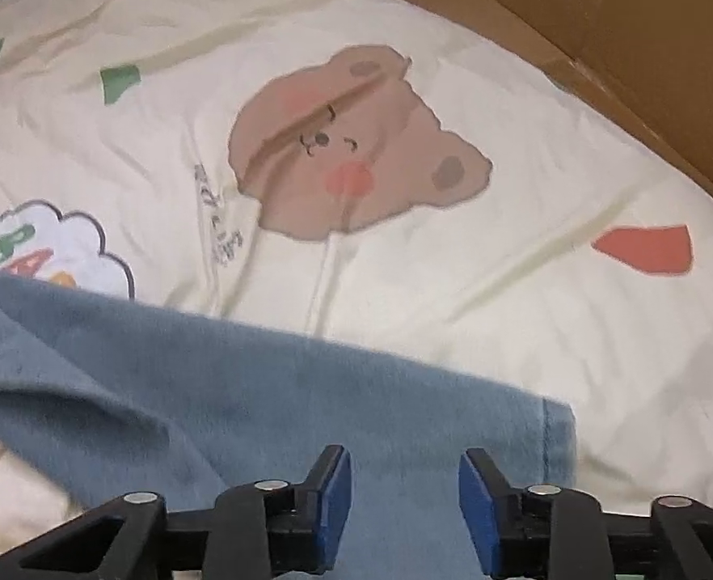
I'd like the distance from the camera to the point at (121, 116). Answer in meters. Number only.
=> 0.471
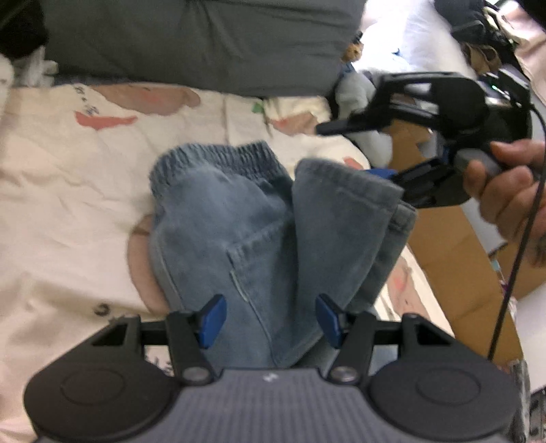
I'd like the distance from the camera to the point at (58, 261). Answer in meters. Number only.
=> 0.151
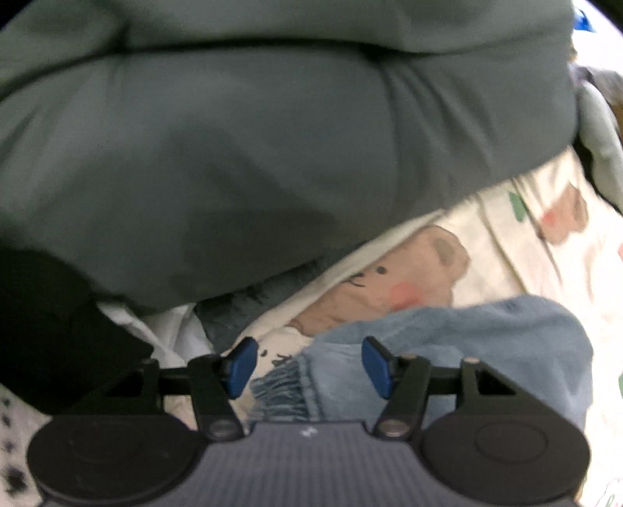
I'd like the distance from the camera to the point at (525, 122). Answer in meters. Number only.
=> 0.228
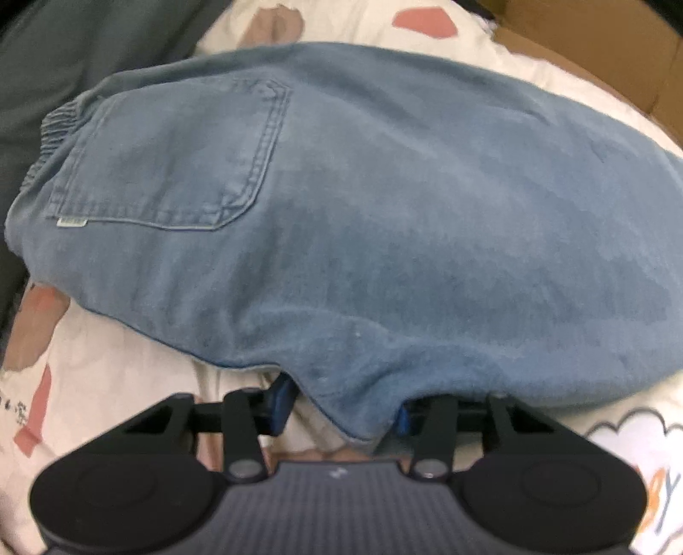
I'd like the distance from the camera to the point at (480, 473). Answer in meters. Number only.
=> 0.055
